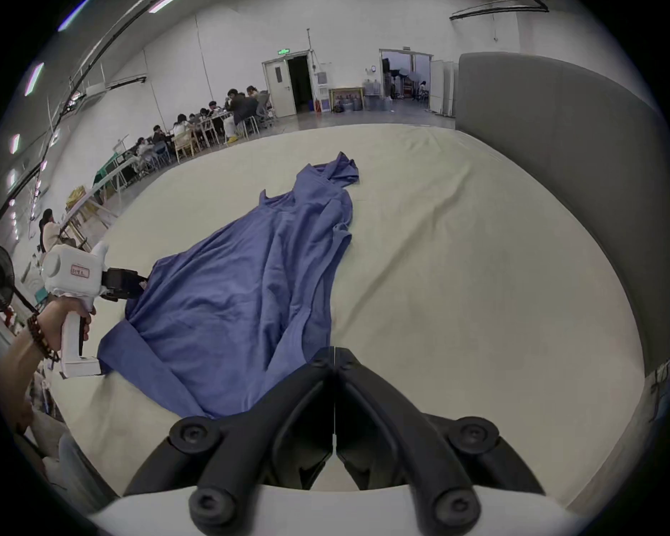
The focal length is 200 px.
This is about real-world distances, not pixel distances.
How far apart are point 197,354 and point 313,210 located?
0.919 feet

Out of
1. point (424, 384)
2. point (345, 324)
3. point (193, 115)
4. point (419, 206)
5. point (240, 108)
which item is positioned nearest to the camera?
point (424, 384)

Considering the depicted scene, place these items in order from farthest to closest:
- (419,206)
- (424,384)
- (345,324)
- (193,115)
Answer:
(193,115) > (419,206) > (345,324) > (424,384)

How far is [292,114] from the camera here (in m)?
5.43

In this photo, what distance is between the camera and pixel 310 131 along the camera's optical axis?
2.913 ft

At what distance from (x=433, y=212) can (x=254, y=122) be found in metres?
5.15

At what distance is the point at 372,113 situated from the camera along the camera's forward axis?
442.8 cm

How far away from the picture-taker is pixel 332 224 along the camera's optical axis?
12.34 inches

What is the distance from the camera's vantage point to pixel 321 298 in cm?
23.8

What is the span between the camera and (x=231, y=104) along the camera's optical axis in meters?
3.04

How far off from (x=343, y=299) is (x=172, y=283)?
28.9 cm

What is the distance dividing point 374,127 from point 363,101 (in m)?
5.68

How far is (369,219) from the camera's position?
0.34 m

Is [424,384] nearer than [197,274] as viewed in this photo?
Yes

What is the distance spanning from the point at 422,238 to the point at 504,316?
0.17 metres

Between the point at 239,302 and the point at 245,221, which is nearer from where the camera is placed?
the point at 239,302

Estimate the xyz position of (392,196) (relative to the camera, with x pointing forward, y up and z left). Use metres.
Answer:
(0.378, 0.143, -0.114)

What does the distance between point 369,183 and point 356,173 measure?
49 mm

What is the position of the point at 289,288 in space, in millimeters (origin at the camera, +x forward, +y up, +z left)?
(253, -26, 57)

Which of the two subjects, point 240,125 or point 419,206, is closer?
point 419,206

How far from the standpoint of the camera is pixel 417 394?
0.16 m

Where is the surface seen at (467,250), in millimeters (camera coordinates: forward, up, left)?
(270, 27, -204)

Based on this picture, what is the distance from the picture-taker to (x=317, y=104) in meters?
5.02
